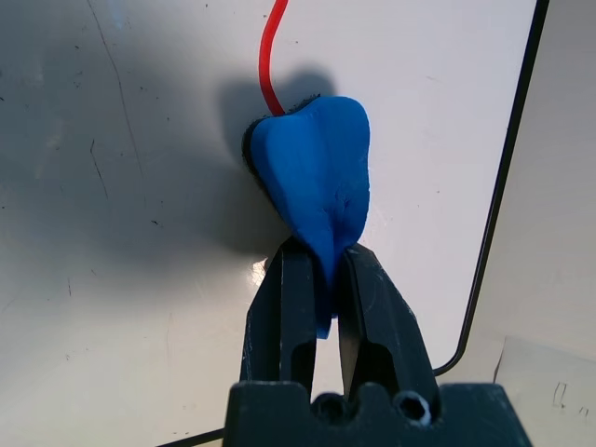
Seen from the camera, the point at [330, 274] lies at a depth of 0.11 meters.
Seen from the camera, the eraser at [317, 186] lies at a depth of 0.11 meters.
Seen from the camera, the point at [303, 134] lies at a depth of 0.10 meters.
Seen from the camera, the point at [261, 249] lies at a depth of 0.13 meters.
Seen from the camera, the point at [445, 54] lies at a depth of 0.13 meters.
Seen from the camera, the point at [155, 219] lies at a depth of 0.11 meters.
